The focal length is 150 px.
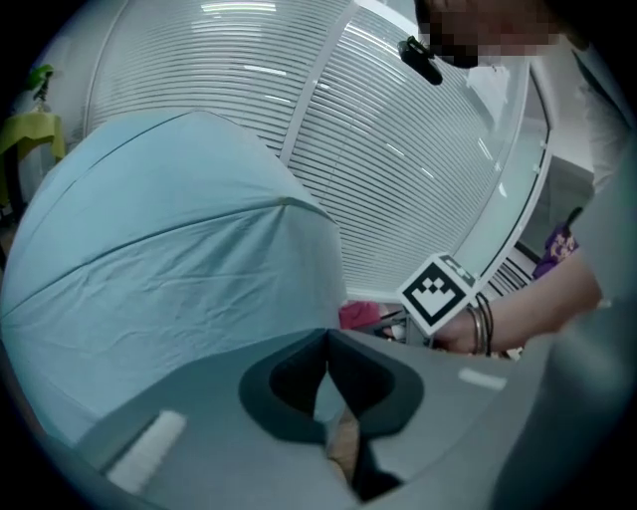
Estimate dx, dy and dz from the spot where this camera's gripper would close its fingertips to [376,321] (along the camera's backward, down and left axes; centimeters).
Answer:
(-12.4, 6.0, -8.7)

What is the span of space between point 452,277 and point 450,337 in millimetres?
72

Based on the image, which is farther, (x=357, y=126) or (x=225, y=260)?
(x=357, y=126)

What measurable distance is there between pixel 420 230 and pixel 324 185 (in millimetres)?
567

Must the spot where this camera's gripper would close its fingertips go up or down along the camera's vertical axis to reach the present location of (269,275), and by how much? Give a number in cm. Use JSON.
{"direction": "up", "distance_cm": 3.6}

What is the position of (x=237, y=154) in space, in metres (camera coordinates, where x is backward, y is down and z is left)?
(-0.150, -0.122, 0.102)

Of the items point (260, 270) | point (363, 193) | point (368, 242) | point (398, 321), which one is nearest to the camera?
point (260, 270)

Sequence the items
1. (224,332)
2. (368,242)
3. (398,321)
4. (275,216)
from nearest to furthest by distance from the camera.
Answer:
(224,332) < (275,216) < (398,321) < (368,242)

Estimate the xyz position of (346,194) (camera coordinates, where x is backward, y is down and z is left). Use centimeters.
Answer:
(-57.1, -23.8, -10.5)

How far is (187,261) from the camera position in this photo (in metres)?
0.084

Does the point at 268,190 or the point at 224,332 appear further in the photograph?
the point at 268,190

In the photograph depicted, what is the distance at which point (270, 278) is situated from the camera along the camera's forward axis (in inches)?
4.73

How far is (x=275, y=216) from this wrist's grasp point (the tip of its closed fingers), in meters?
0.106

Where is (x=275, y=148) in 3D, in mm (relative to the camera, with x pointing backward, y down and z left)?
(-437, -358, 154)

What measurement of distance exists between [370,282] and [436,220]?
51.6 cm

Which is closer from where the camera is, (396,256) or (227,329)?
(227,329)

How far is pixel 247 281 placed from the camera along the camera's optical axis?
10.8 cm

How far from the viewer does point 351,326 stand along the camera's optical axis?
0.240 m

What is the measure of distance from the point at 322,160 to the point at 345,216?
24.1 cm

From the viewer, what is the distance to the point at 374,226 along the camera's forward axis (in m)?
0.664

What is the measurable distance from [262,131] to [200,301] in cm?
55.1

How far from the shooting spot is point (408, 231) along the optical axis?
70.7 centimetres

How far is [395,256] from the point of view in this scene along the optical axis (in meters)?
0.781

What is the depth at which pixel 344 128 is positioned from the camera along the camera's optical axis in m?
0.432

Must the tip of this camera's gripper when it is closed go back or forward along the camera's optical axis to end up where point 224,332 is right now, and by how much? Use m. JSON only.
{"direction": "back", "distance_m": 0.022}

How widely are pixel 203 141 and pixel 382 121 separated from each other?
594 millimetres

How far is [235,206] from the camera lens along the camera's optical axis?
0.116m
